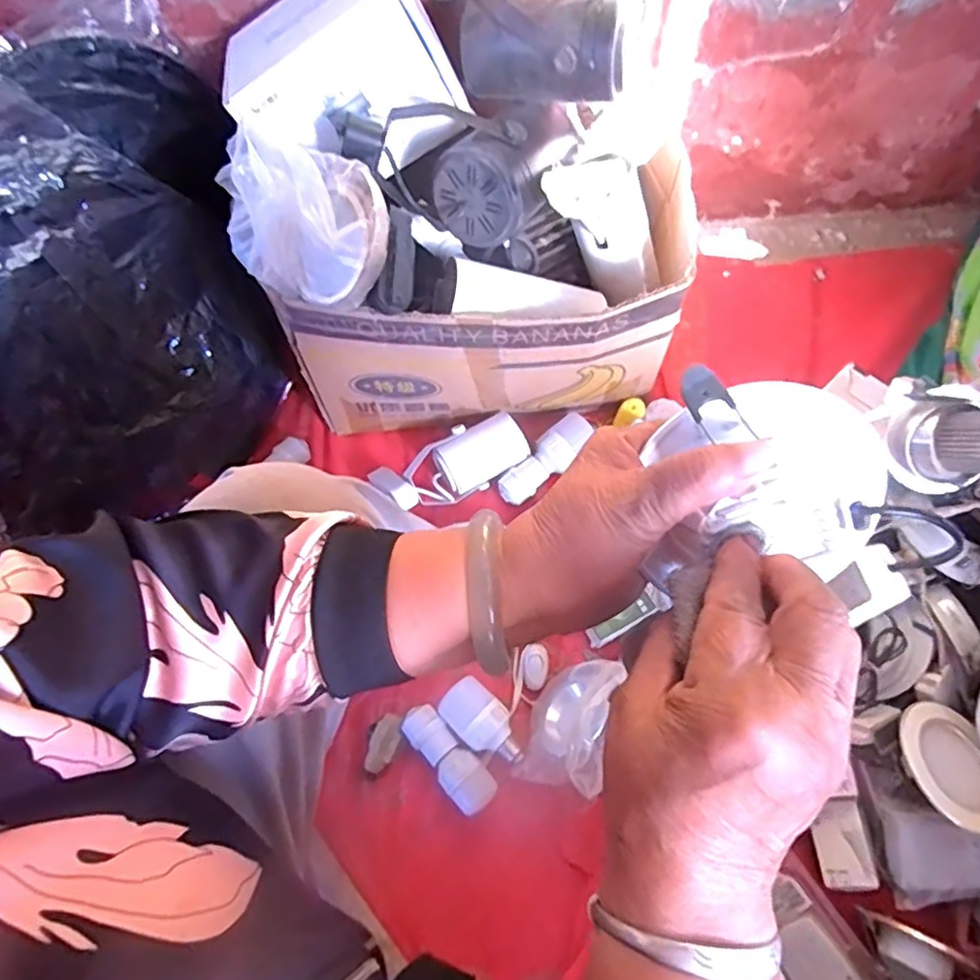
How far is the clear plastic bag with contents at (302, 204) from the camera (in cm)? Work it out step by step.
Opposite edges: (215, 177), (388, 242)
True size ≈ 16.8 cm
Apparent size = √((388 - 215)² + (242 - 177)²) = 185 px
Focal length ≈ 640 px
Distance = focal length × true size / apparent size = 640 × 16.8 / 185 = 58.1 cm
